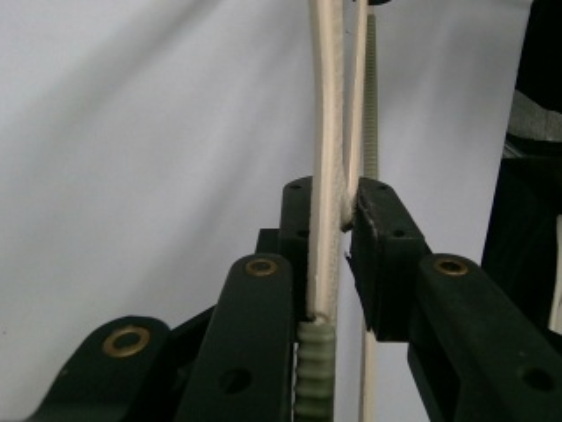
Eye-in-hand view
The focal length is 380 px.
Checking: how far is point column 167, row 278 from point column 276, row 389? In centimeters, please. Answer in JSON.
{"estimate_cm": 10.1}
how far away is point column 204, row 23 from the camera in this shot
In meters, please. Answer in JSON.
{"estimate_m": 0.189}
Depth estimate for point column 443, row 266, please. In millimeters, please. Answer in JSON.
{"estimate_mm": 74}
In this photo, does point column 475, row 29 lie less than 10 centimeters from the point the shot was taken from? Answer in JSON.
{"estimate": false}
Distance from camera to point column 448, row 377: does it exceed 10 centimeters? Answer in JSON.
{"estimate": false}
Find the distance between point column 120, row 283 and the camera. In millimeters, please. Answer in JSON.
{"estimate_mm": 136}
